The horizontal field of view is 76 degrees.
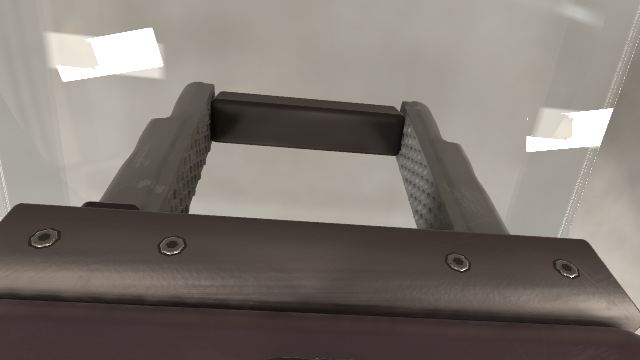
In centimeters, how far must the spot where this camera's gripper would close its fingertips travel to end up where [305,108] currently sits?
1.6

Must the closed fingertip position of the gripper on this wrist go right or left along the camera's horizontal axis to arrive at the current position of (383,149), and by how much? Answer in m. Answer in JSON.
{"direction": "right", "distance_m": 0.028}

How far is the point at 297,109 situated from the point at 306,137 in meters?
0.011

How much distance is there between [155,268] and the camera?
2.61 inches

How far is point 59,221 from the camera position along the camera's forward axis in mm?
72

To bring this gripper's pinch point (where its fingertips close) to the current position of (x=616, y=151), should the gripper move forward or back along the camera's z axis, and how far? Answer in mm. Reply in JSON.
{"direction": "forward", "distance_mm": 117}

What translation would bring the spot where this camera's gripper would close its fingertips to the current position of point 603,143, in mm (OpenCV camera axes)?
(194, 1, 114)

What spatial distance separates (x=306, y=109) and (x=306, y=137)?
0.033ft

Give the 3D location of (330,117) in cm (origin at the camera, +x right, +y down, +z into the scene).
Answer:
(0.4, -2.2, 14.7)

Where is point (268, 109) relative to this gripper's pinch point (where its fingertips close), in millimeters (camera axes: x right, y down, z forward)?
(-13, 1, -17)

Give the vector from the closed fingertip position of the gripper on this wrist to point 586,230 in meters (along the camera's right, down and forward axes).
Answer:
(0.199, 0.062, 0.139)

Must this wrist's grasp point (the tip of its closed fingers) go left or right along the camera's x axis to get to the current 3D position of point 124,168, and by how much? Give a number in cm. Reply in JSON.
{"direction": "left", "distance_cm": 4.5}

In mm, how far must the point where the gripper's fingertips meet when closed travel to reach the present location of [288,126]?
17

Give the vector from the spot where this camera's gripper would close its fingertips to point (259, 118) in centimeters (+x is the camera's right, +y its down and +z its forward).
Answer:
(-1.7, 0.4, -1.6)

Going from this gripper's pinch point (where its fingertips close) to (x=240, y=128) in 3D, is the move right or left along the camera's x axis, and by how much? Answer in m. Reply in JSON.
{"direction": "left", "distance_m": 0.023}

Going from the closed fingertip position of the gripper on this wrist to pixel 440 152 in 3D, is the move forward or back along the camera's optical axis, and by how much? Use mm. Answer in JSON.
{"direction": "back", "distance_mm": 33}

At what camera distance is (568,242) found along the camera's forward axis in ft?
0.270

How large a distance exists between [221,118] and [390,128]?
60mm

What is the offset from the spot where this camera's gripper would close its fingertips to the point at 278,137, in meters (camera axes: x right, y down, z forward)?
(-0.010, 0.010, -0.013)

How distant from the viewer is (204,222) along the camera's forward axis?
76mm
